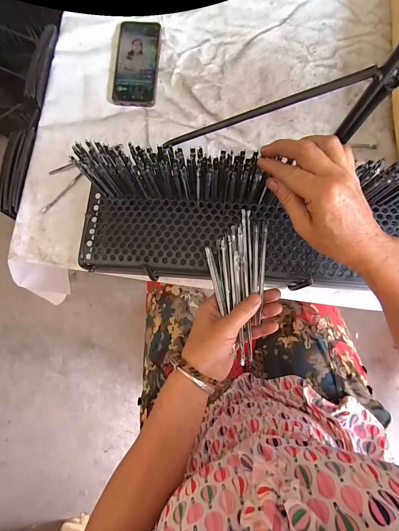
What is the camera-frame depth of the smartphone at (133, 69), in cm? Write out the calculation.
Edges: (140, 22), (132, 106)
True size parallel to the image plane ≈ 15.4 cm
Size in the image = √((140 - 132)² + (106 - 22)²) = 84 px
Focal length ≈ 260 px
Distance from the camera = focal length · true size / size in the image = 260 · 15.4 / 84 = 47.7 cm
